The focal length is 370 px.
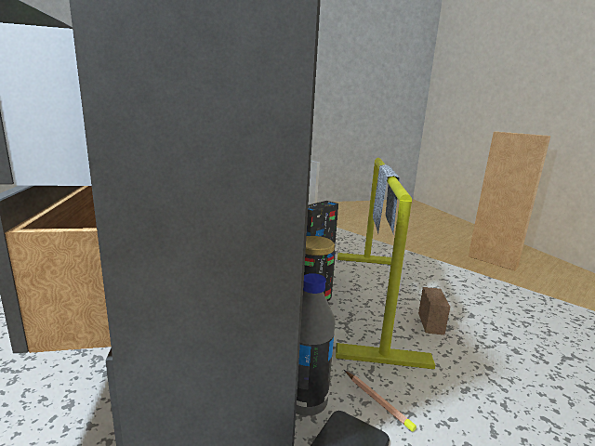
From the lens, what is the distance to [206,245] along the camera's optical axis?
325 mm

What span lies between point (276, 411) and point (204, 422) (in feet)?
0.248

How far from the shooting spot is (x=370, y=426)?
47.5 centimetres

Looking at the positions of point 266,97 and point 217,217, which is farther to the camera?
point 217,217

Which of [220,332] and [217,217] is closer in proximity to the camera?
[217,217]

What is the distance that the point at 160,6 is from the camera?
0.264 metres

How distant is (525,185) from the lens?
98.66 inches

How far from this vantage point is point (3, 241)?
1.001 feet

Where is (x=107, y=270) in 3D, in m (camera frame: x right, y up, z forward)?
(-0.161, -0.041, 0.314)

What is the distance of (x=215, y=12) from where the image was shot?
271 millimetres

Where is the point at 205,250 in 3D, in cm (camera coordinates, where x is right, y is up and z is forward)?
(-8.1, -2.4, 32.6)

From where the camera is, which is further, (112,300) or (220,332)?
(220,332)

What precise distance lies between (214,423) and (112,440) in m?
0.161

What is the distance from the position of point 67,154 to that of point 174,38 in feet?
0.415

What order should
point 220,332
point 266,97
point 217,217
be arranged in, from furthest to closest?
point 220,332 > point 217,217 > point 266,97

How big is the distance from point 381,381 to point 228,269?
0.362 metres

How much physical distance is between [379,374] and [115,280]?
17.03 inches

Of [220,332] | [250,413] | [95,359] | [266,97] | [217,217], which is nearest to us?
[266,97]

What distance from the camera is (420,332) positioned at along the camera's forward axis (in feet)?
2.297

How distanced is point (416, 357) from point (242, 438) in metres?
0.331

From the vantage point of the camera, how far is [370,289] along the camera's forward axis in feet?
2.810

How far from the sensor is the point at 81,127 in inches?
11.53

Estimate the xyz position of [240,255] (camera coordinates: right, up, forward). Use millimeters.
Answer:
(-52, -30, 334)
